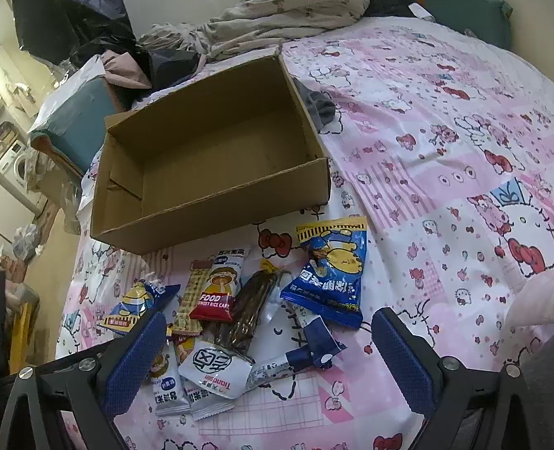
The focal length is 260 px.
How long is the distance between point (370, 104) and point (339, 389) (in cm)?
41.4

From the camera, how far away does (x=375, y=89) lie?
410mm

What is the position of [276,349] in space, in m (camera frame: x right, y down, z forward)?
(0.000, 0.117, 0.220)

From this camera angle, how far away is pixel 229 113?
0.357m

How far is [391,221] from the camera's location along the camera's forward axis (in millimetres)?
261

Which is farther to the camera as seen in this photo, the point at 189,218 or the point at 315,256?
the point at 189,218

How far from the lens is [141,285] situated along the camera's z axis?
25.4cm

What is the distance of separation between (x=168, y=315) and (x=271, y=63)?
0.343 meters

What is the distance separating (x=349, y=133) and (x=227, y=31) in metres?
0.888

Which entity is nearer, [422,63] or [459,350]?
[459,350]

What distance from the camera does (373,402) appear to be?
0.161m

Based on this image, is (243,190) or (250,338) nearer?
(250,338)

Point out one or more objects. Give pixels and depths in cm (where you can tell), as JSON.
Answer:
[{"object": "empty cardboard box", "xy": [213, 158], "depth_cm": 36.8}, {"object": "teal cushion", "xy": [444, 5]}, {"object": "blue chip bag", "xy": [331, 274], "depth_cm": 21.5}, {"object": "white packet", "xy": [213, 371], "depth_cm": 19.3}, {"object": "pink patterned bedspread", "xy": [465, 178], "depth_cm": 25.0}]

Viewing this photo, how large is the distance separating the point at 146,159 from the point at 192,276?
9.58 inches

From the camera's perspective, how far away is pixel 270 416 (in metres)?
0.177

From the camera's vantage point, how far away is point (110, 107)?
2.379 feet

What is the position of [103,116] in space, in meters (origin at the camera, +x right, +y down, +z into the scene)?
(-0.587, -0.382, 0.669)

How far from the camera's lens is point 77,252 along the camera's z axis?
1.415ft
